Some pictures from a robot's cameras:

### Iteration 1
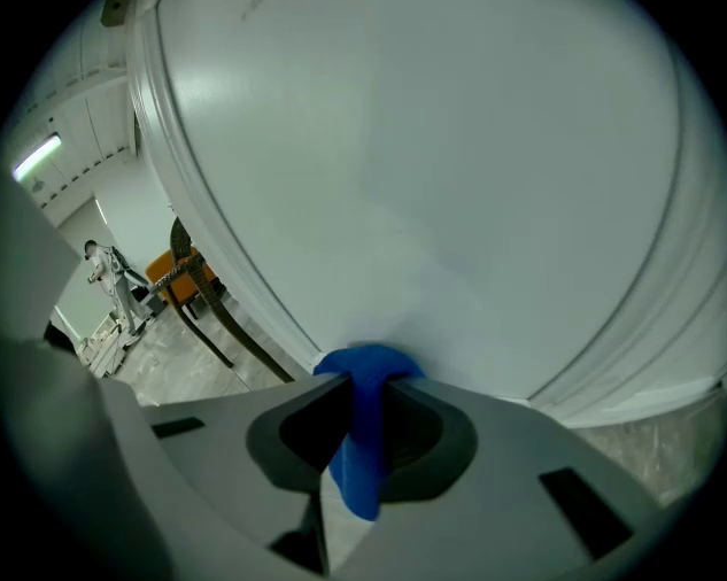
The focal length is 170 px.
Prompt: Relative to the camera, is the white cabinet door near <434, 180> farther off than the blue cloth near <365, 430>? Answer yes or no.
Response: No

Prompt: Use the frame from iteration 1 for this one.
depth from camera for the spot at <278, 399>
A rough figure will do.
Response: About 0.07 metres.


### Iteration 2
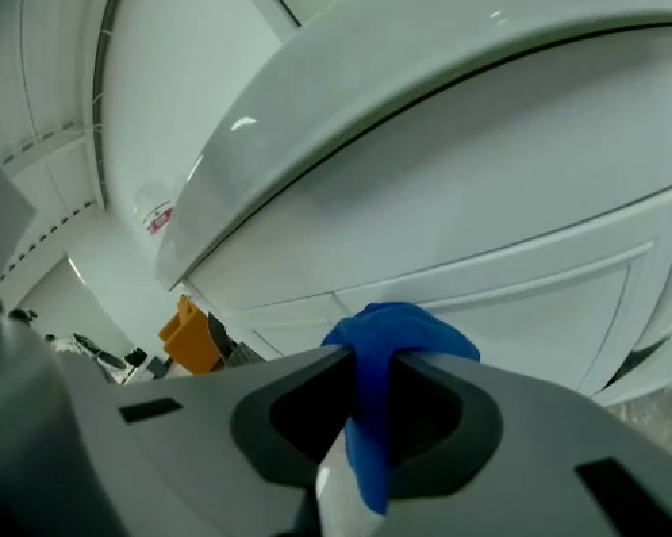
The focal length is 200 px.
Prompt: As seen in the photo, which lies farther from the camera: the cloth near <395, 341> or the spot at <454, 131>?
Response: the cloth near <395, 341>

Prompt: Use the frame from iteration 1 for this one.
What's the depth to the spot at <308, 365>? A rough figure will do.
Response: About 0.25 metres.

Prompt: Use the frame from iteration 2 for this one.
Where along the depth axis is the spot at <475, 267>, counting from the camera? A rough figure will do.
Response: Maybe 0.11 metres.

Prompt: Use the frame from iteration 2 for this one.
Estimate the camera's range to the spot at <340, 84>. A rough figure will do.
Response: It's roughly 0.06 metres from the lens.

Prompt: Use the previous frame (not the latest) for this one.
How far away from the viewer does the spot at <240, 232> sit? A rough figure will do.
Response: Looks like 0.09 metres.

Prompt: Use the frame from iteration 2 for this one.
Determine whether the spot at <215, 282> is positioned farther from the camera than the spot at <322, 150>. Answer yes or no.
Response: Yes

